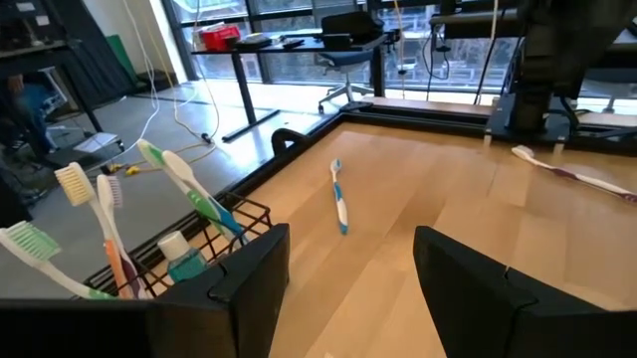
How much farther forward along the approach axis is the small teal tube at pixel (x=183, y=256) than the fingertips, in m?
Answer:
approx. 0.161 metres
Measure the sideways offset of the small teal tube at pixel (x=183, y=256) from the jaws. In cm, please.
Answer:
left 14.0 centimetres
